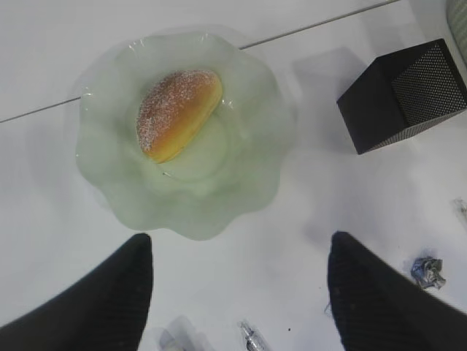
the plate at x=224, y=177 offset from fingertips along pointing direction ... 275 millimeters
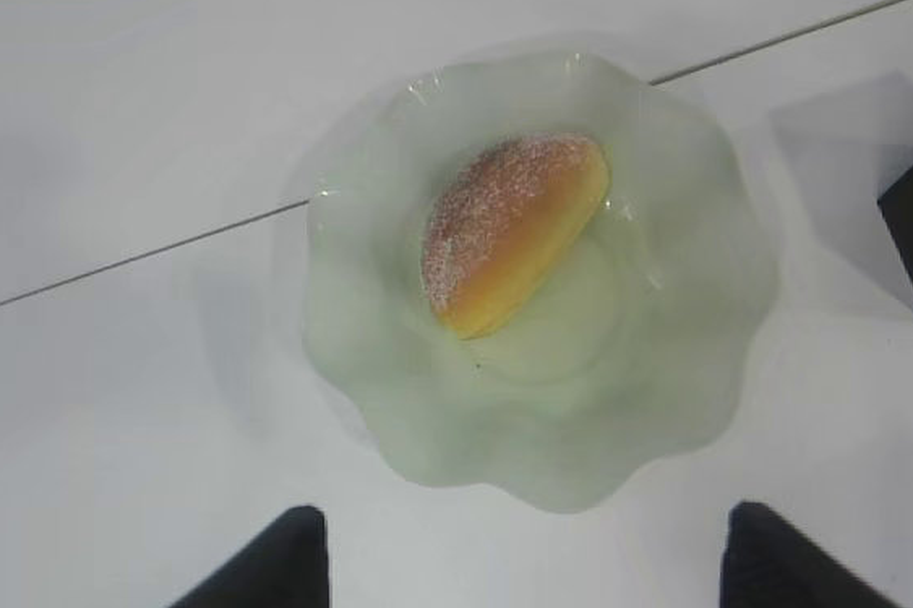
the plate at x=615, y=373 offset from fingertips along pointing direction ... 274 millimeters
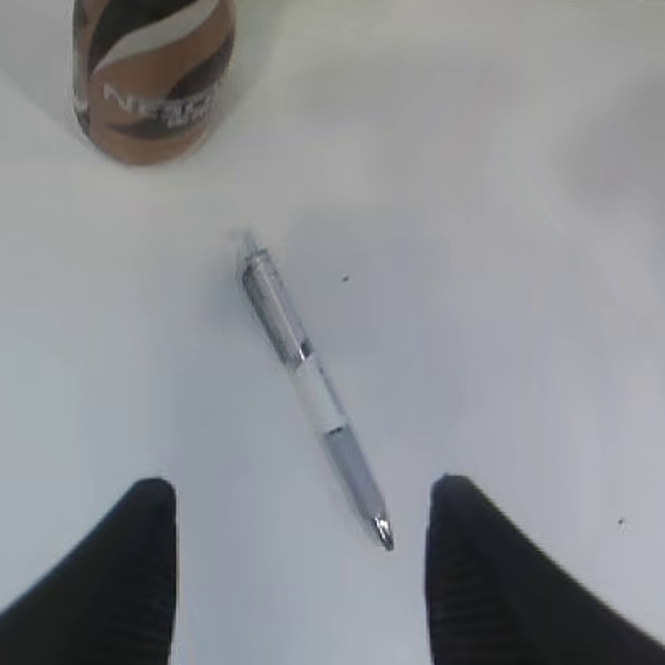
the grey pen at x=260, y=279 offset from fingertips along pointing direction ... 228 millimeters
